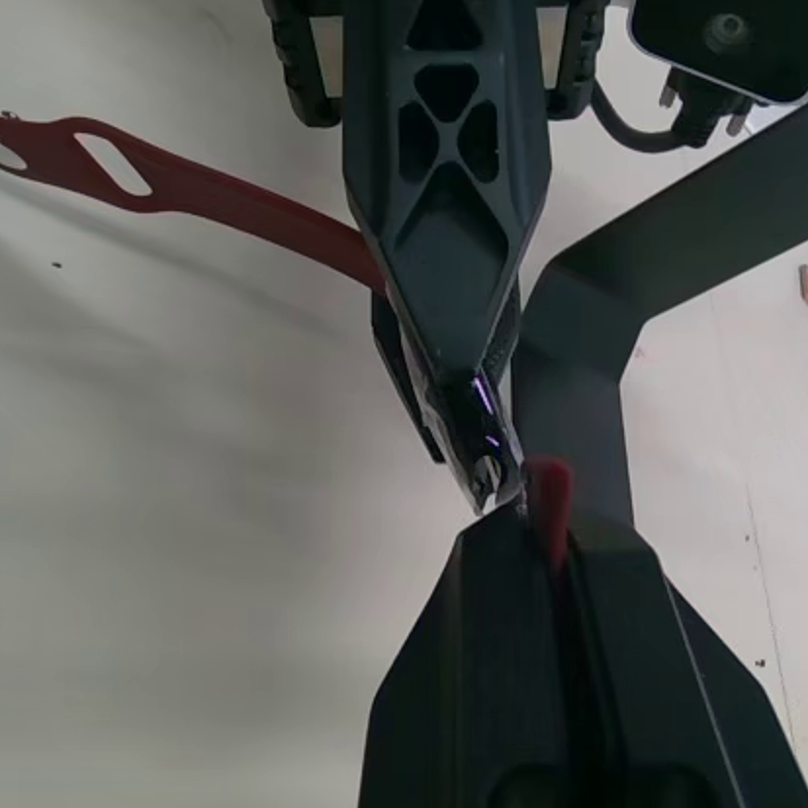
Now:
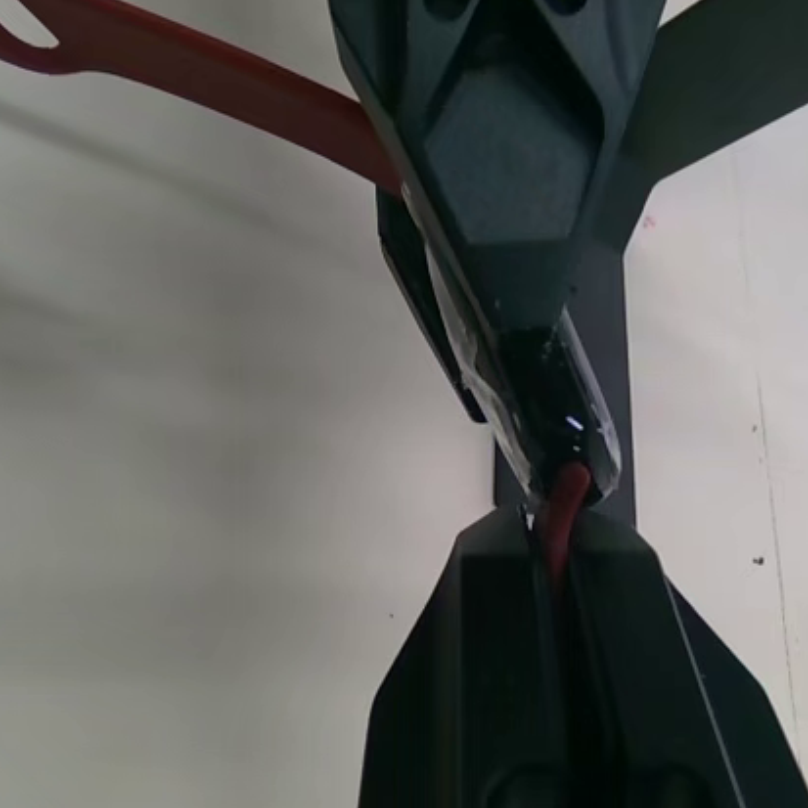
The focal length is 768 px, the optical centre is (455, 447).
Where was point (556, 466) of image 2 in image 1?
moved
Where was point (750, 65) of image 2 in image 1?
[724, 229]
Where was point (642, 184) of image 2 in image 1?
[633, 322]
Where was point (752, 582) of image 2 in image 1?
hidden
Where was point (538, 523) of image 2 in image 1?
on the gripper
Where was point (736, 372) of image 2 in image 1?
[728, 486]
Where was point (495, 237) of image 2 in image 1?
moved
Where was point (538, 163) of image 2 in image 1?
moved
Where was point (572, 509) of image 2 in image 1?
on the gripper
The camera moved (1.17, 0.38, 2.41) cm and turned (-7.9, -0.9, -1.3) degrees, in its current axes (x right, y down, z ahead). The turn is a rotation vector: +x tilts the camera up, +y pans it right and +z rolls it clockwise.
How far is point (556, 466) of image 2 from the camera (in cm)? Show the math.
Match in image 1: it moved, so can't triangulate
Depth ≈ 8.0 cm
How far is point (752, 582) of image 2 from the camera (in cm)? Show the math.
Match in image 1: hidden, so can't triangulate
Depth ≈ 28.6 cm
